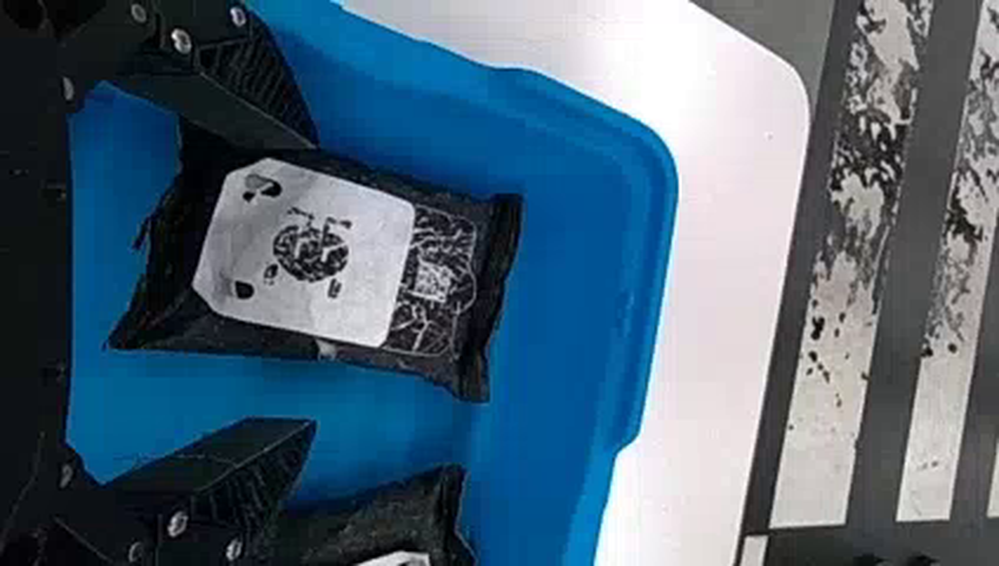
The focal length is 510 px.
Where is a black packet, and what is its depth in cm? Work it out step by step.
Location: (441, 314)
Opposite edges: (143, 235), (500, 301)
Size in the image = sqrt((500 - 143)**2 + (301 - 235)**2) = 363 px
Real size ~ 13.2 cm
Depth = focal length * real size / size in the image = 510 * 13.2 / 363 = 18.5 cm
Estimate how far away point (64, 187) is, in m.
0.090
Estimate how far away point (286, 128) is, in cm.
14.2
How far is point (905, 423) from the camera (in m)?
1.870
